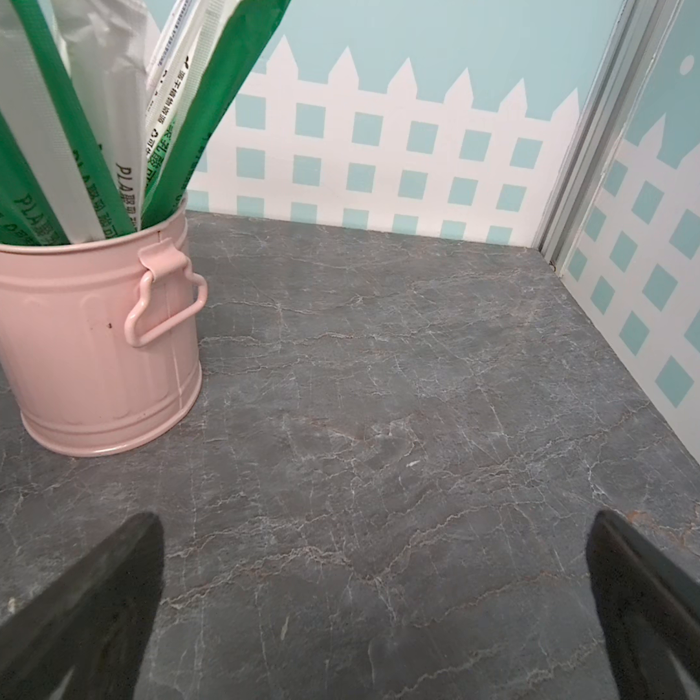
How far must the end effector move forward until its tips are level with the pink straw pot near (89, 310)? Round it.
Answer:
10 cm along the approach axis.
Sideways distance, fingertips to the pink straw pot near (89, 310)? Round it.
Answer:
12 cm to the left, approximately.
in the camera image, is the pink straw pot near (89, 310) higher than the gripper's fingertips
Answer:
Yes.
